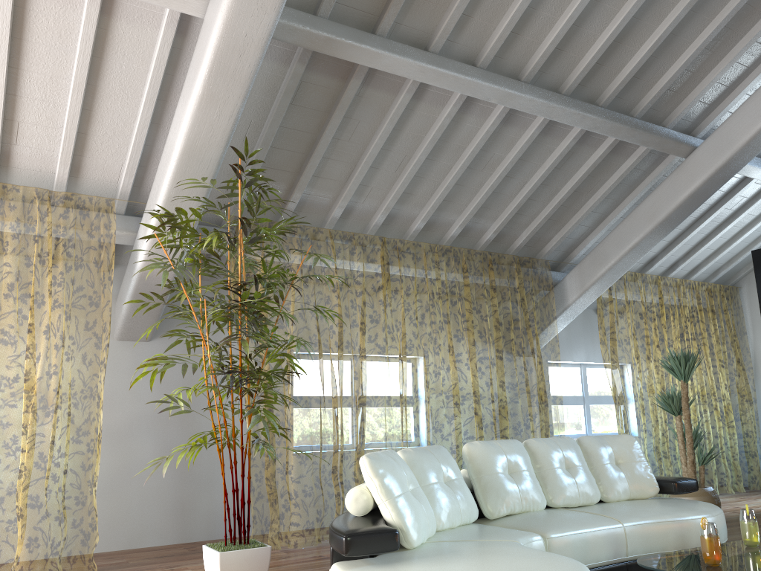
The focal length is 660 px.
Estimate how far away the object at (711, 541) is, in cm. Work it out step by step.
Edges: (706, 517), (712, 566)
Real span ≈ 20.1 cm
Span in the image = √((712 − 706)² + (566 − 517)²) = 49 px
Distance = focal length × real span / span in the image = 660 × 20.1 / 49 = 270.7 cm
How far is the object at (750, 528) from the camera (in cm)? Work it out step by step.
Edges: (746, 504), (752, 546)
Real span ≈ 19.7 cm
Span in the image = √((752 − 746)² + (546 − 504)²) = 42 px
Distance = focal length × real span / span in the image = 660 × 19.7 / 42 = 309.6 cm
